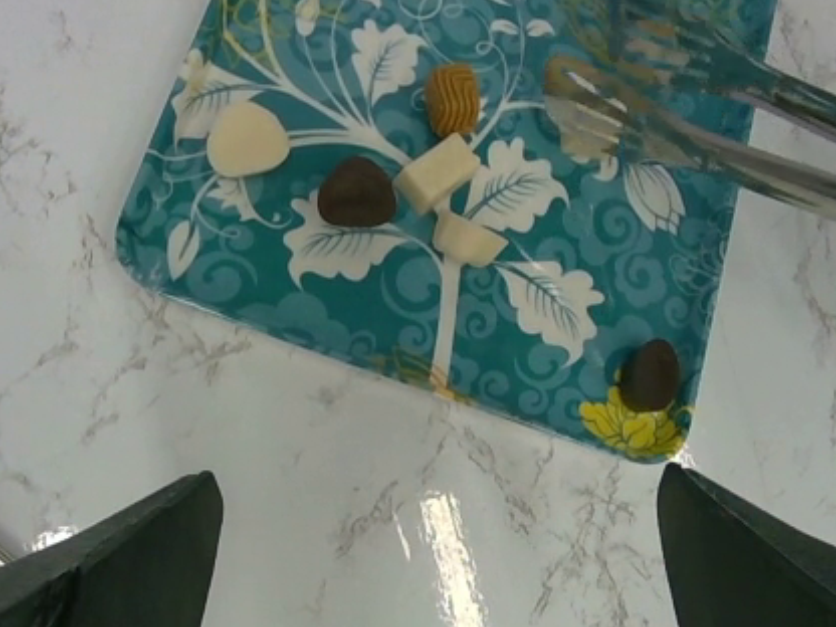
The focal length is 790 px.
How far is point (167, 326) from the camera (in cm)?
32.4
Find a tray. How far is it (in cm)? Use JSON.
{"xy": [607, 268], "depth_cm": 38.4}
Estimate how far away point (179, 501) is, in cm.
12.7
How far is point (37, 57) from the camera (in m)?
0.325
